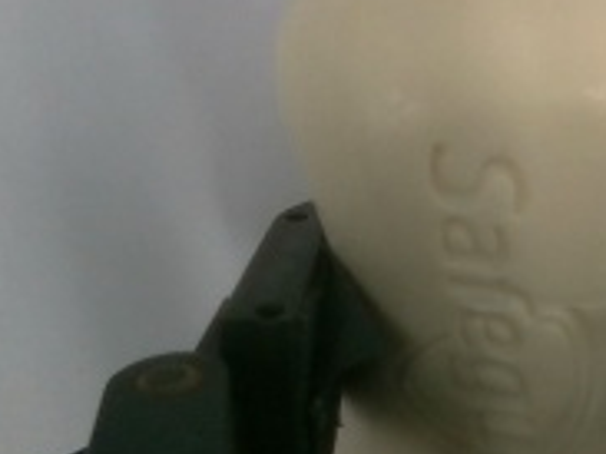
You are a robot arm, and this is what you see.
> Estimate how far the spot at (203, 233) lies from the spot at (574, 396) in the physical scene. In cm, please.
11.3 cm
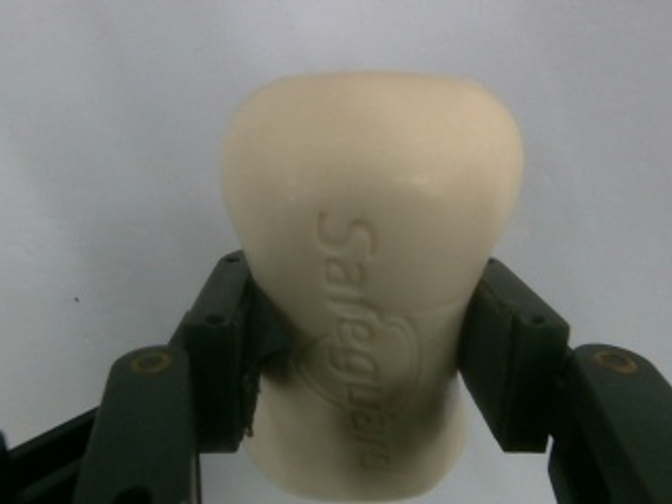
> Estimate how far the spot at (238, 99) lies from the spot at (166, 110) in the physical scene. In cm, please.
2.0 cm
